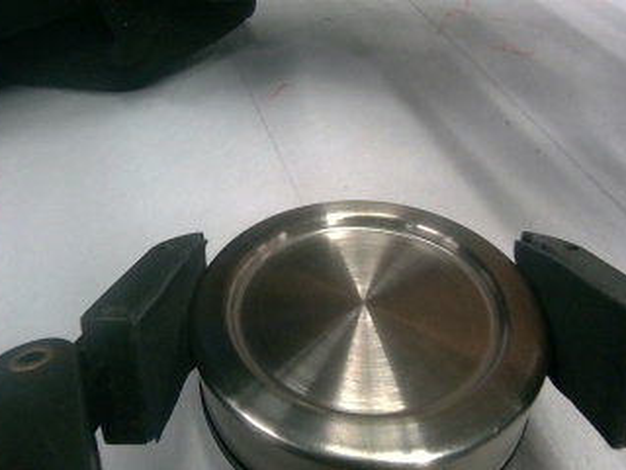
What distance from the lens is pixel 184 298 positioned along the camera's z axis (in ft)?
0.265

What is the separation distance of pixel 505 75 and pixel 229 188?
0.397 feet

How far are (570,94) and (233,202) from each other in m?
0.136

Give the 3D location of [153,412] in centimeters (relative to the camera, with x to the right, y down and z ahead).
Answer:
(-2.5, 2.8, 6.8)

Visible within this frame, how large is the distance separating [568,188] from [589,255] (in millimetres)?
68

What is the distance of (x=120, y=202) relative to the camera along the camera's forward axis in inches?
5.83

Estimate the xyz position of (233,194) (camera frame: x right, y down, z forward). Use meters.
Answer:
(-0.027, -0.014, 0.146)

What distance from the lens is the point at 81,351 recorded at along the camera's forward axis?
0.064 meters

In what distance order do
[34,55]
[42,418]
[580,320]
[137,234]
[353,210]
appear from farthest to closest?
[34,55], [137,234], [353,210], [580,320], [42,418]

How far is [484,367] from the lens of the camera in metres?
0.071

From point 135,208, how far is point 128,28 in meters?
0.079

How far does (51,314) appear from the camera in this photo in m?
0.126

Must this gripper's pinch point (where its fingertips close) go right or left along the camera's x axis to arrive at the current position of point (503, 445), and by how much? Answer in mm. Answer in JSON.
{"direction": "right", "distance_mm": 19}

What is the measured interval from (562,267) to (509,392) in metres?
0.026

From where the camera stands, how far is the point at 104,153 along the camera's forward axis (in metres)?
0.162

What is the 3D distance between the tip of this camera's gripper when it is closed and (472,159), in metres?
0.066

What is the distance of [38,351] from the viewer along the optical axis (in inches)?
2.43

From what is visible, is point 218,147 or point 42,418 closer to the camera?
point 42,418

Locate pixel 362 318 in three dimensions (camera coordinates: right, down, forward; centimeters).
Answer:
(0.9, 1.5, 7.8)

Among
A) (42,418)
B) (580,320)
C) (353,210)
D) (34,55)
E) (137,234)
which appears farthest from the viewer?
(34,55)

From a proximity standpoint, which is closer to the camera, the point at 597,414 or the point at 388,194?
the point at 597,414

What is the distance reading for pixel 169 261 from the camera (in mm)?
81

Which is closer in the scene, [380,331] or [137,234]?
[380,331]

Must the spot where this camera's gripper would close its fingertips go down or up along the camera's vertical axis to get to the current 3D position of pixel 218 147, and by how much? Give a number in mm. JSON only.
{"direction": "up", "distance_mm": 39}

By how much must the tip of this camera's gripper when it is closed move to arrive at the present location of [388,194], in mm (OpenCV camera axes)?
(14, -20, 29)

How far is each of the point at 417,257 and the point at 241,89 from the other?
0.122 meters

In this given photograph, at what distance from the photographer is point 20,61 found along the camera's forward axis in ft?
0.589
